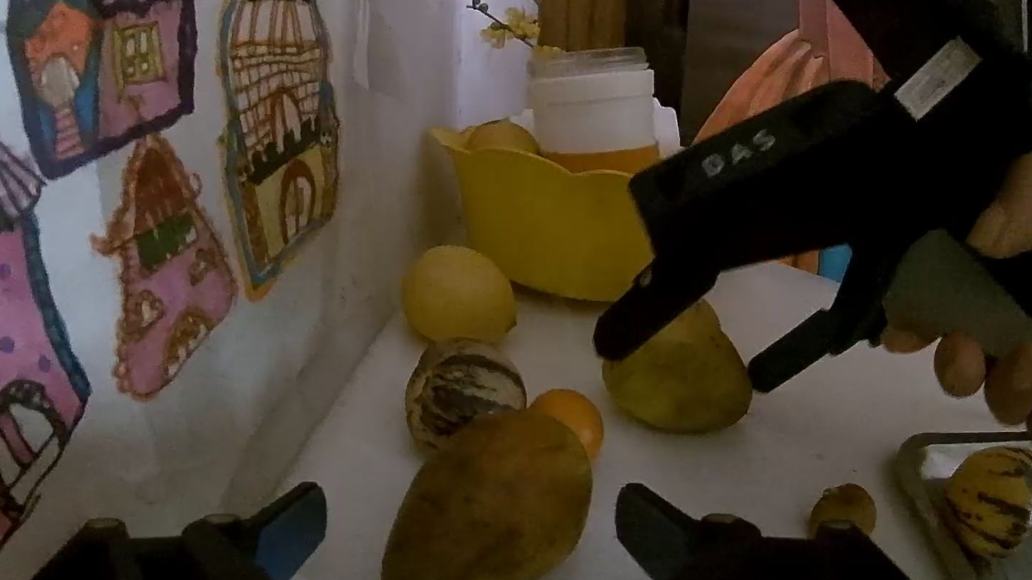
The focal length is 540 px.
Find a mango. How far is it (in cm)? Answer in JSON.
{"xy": [491, 513], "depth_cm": 14.0}
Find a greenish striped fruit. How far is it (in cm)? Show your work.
Location: (457, 386)
Opposite edges: (406, 409), (509, 361)
Apparent span = sqrt((509 - 406)^2 + (409 - 361)^2) = 114 px
Physical span ≈ 4.4 cm
Depth = focal length * physical span / apparent span = 540 * 4.4 / 114 = 20.8 cm
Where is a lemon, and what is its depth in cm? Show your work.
Location: (456, 292)
Opposite edges: (401, 292), (514, 295)
Apparent span = sqrt((514 - 401)^2 + (295 - 292)^2) = 113 px
Physical span ≈ 6.0 cm
Depth = focal length * physical span / apparent span = 540 * 6.0 / 113 = 28.7 cm
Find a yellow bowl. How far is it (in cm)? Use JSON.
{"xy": [538, 220], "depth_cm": 30.0}
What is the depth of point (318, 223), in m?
0.199
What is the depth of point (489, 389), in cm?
19.6
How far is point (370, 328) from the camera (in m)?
0.285
